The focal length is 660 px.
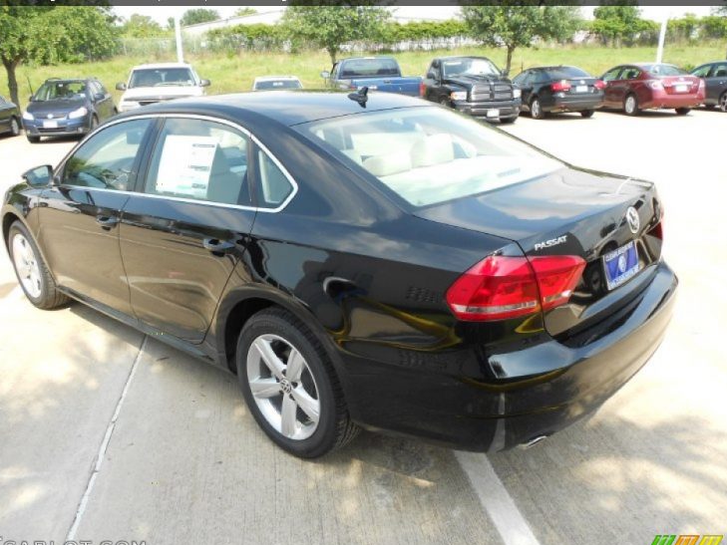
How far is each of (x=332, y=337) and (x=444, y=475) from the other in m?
0.90

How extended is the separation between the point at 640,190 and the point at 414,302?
136 centimetres

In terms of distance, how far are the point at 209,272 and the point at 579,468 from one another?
6.42ft

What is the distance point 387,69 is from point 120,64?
27.3m

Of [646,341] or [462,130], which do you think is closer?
[646,341]

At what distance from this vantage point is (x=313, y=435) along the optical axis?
2971 mm

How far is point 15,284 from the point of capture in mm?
5851

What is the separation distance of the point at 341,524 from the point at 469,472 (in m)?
0.67

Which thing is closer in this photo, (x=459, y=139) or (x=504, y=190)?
(x=504, y=190)

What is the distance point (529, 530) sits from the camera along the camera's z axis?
8.61 ft

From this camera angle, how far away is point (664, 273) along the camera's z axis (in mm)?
3244

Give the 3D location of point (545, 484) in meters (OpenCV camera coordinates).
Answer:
(0.80, 0.93, 2.90)

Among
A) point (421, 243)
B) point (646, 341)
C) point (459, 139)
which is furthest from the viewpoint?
point (459, 139)

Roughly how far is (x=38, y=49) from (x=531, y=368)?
911 inches

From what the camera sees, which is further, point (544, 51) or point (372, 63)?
point (544, 51)

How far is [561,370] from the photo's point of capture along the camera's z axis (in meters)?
2.44

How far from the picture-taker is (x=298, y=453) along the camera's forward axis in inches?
121

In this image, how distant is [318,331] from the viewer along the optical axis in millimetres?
2716

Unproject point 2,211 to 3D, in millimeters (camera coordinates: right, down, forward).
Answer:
(-2877, -484, 5212)

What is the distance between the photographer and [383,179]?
9.26 ft

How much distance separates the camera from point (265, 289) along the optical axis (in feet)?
9.48

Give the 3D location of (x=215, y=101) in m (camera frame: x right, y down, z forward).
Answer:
(-0.81, -0.94, 3.63)

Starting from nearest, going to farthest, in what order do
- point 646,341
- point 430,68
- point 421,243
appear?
point 421,243
point 646,341
point 430,68
